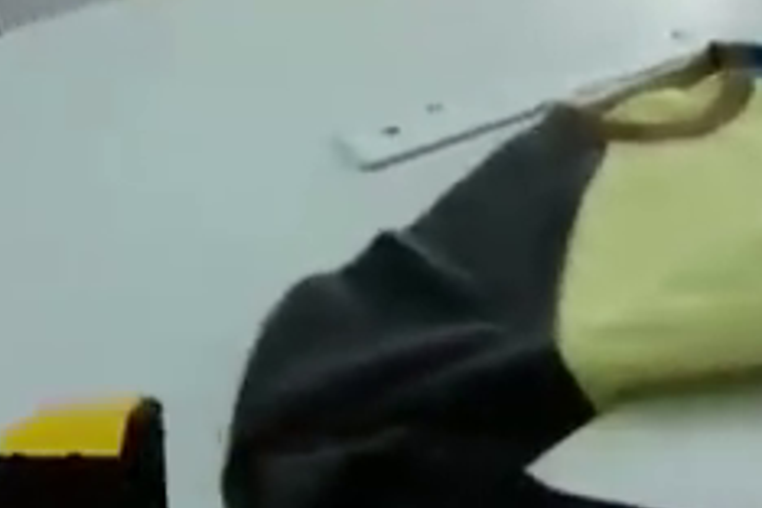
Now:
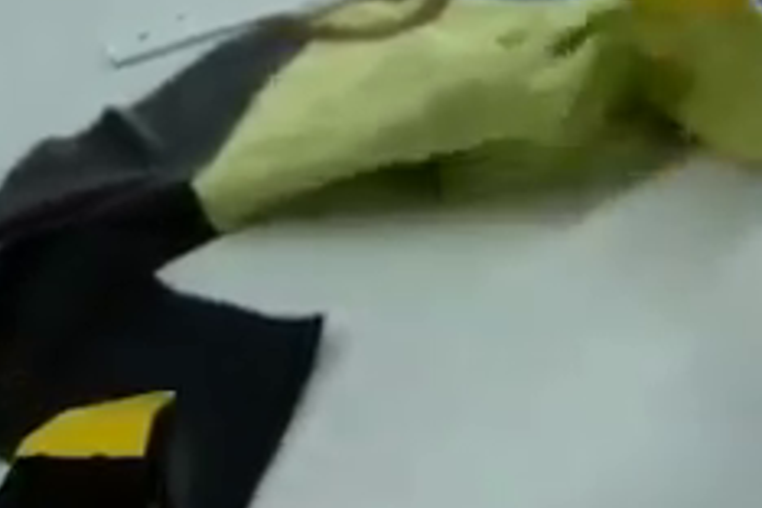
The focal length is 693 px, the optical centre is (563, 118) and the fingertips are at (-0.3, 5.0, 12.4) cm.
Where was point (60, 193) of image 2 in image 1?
[360, 359]
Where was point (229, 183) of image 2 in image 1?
[598, 345]
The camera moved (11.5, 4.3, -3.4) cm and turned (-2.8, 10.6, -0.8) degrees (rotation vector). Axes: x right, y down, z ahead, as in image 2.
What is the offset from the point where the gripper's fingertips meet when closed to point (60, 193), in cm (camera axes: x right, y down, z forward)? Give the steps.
Match in image 1: (360, 359)
Lens distortion: too large to triangulate
Depth by eye: about 25.6 cm
Right of the camera: about -23.2 cm
Down from the camera: about 3.5 cm
From the fingertips = (right, down, depth) - fingertips = (-23.2, 3.5, 25.6) - (-0.3, 5.0, 12.4) = (-22.9, -1.5, 13.2) cm
Between the fingers? no
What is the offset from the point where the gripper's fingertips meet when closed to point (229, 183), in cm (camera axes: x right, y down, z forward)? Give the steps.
Match in image 1: (598, 345)
Lens distortion: too large to triangulate
Depth by eye: about 26.8 cm
Right of the camera: about -14.1 cm
Down from the camera: about 2.8 cm
From the fingertips = (right, down, depth) - fingertips = (-14.1, 2.8, 26.8) - (-0.3, 5.0, 12.4) = (-13.8, -2.2, 14.4) cm
Between the fingers? no
